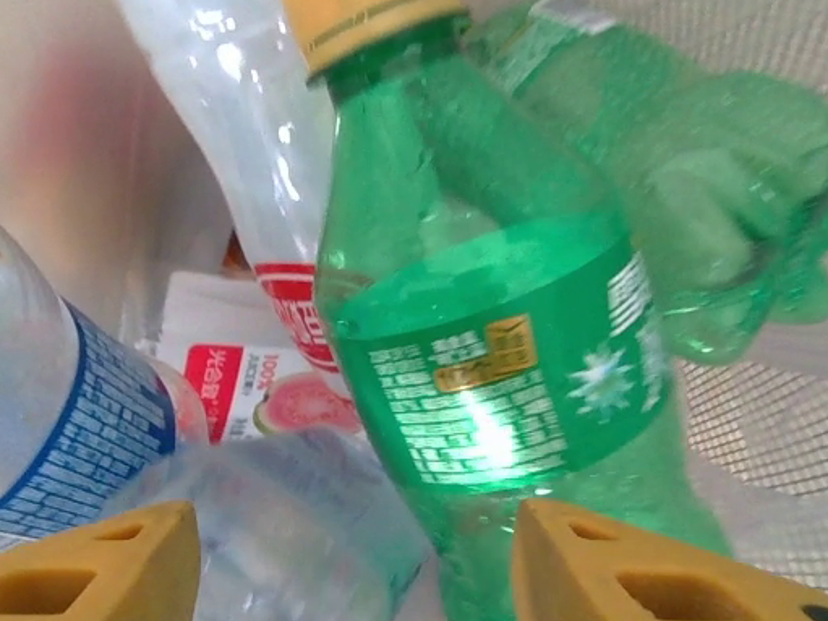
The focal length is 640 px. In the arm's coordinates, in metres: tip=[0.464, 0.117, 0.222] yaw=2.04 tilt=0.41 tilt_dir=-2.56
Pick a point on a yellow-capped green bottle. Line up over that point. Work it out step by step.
Yellow-capped green bottle: at (486, 385)
Going straight down, the gripper lands at: (365, 466)
Gap right in the picture ≈ 0.020 m
Gap up in the picture ≈ 0.020 m
Picture right, in the arm's axes = (cos(yaw), sin(yaw)) = (cos(2.04), sin(2.04)) = (-0.452, 0.892)
Picture up, in the arm's axes = (-sin(yaw), cos(yaw)) = (-0.892, -0.452)
Move = gap right × picture right + gap up × picture up = 0.020 × (-0.452, 0.892) + 0.020 × (-0.892, -0.452) = (-0.027, 0.009) m
New position = tip + move = (0.464, 0.117) + (-0.027, 0.009) = (0.437, 0.126) m
Length of the move = √((-0.027)² + 0.009²) = 0.028 m
Lined up before the move (within 0.02 m)? 0.028 ≥ 0.02, so no
